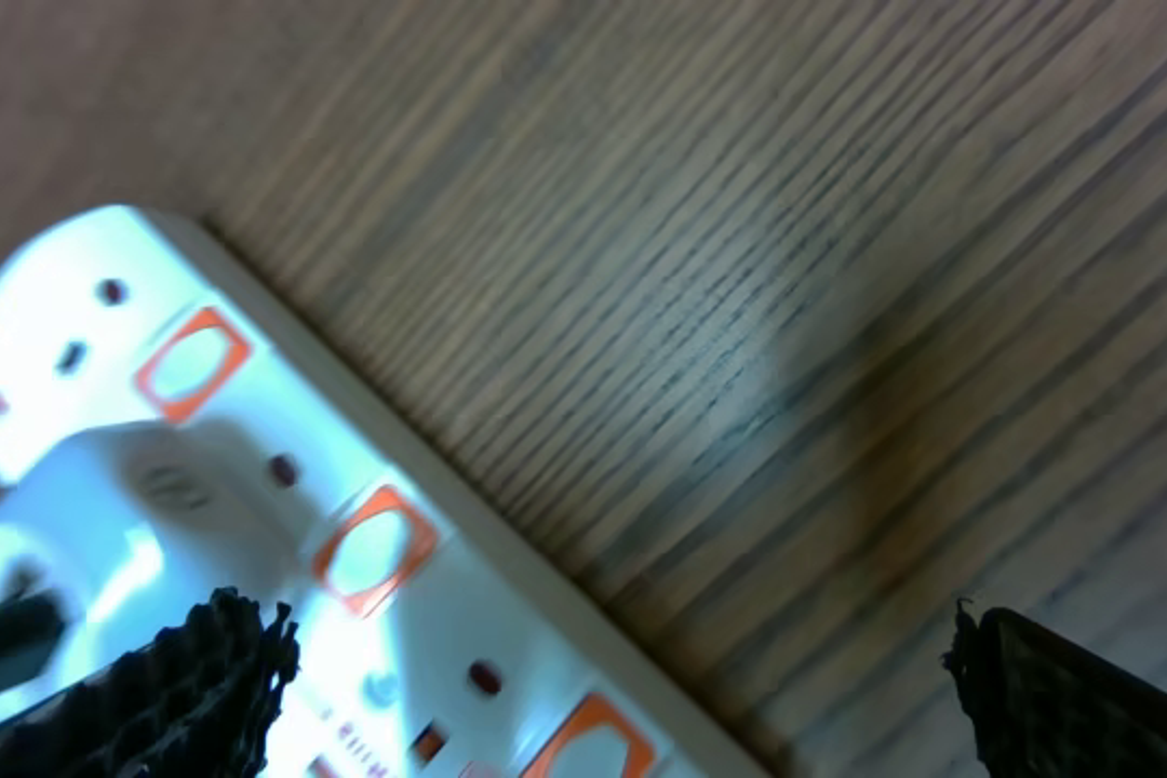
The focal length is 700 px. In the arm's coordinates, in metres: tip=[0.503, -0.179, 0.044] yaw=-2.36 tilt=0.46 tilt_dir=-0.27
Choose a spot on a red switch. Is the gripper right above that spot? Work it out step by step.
Red switch: pixel (372, 539)
Spot straight below the gripper: (688, 556)
Error right in the image ≈ -0.056 m
Error up in the image ≈ 0.005 m
Image right, in the arm's axes = (cos(yaw), sin(yaw)) = (cos(-2.36), sin(-2.36)) = (-0.710, -0.704)
Image up, in the arm's axes = (-sin(yaw), cos(yaw)) = (0.704, -0.710)
Move = error right · image right + error up · image up = -0.056 · (-0.710, -0.704) + 0.005 · (0.704, -0.710) = (0.043, 0.036) m
New position = tip + move = (0.503, -0.179) + (0.043, 0.036) = (0.546, -0.143) m
Distance to move = √(0.043² + 0.036²) = 0.056 m
Lined up (within 0.02 m)? 0.056 ≥ 0.02, so no
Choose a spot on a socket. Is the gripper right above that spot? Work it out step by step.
Socket: pixel (273, 498)
Spot straight below the gripper: (688, 556)
Error right in the image ≈ -0.076 m
Error up in the image ≈ 0.012 m
Image right, in the arm's axes = (cos(yaw), sin(yaw)) = (cos(-2.36), sin(-2.36)) = (-0.710, -0.704)
Image up, in the arm's axes = (-sin(yaw), cos(yaw)) = (0.704, -0.710)
Move = error right · image right + error up · image up = -0.076 · (-0.710, -0.704) + 0.012 · (0.704, -0.710) = (0.062, 0.045) m
New position = tip + move = (0.503, -0.179) + (0.062, 0.045) = (0.565, -0.134) m
Distance to move = √(0.062² + 0.045²) = 0.077 m
Lined up (within 0.02 m)? 0.077 ≥ 0.02, so no
